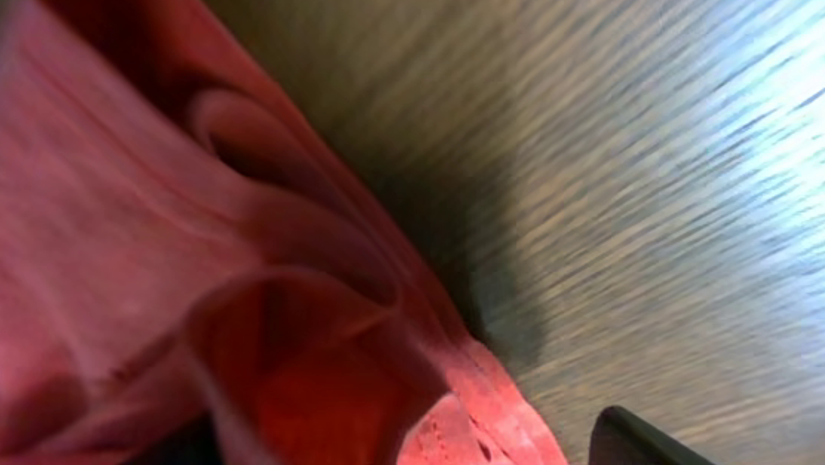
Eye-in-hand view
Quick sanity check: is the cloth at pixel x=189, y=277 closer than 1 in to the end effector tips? no
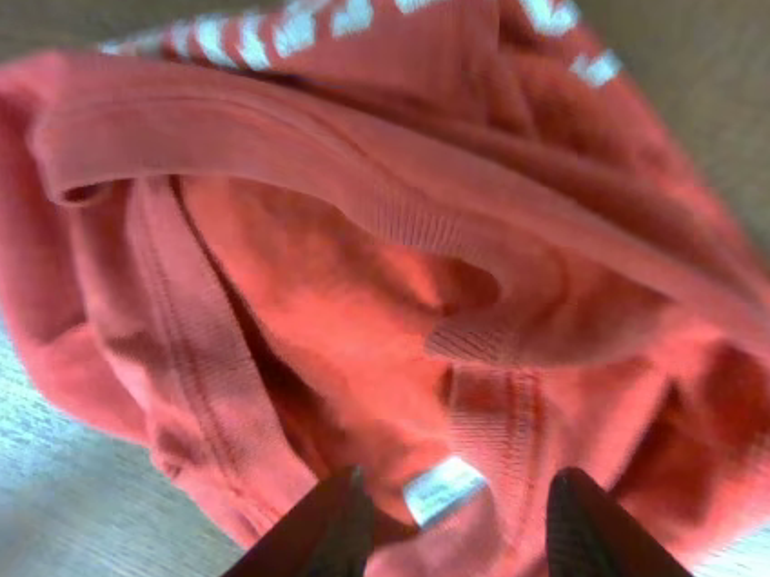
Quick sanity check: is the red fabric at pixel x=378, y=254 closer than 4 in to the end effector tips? yes
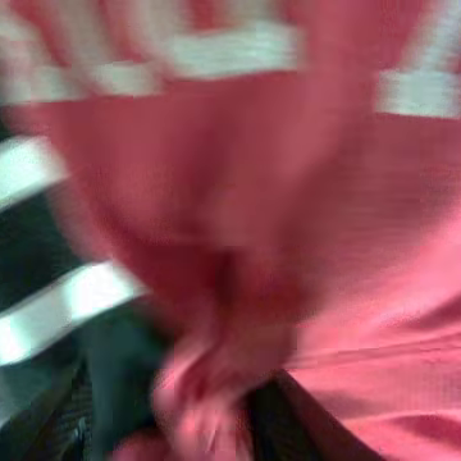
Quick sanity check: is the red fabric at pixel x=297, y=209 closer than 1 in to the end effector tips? no
